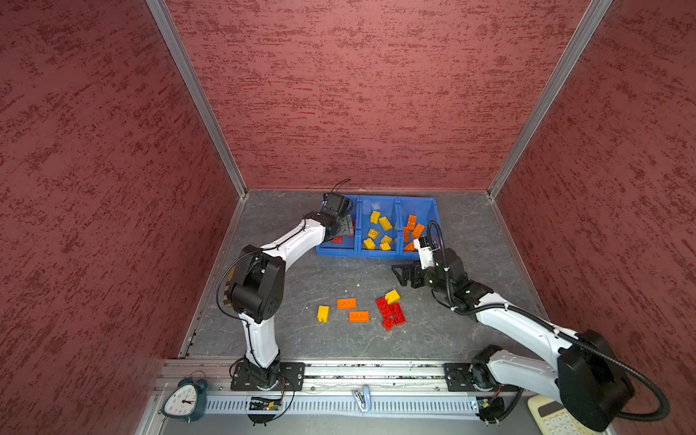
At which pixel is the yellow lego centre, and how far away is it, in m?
(392, 297), 0.891 m
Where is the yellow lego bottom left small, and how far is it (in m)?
(323, 312), 0.859 m
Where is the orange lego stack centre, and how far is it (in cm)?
(353, 316), 86.8 cm
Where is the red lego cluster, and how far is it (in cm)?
(392, 314), 86.3 cm
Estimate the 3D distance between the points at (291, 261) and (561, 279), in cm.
86.9
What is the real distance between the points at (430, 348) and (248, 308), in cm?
58.4
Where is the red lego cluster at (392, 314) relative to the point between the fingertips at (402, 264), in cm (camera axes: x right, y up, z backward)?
-3.4, -16.5, -0.9
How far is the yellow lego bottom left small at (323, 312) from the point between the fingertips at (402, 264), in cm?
30.3
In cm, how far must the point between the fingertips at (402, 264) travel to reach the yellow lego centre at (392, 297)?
12.6
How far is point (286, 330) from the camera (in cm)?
84.7
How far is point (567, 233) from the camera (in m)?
0.84
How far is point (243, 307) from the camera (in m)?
0.52
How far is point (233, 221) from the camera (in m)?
1.19
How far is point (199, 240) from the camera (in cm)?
95.4
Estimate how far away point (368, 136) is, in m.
1.04
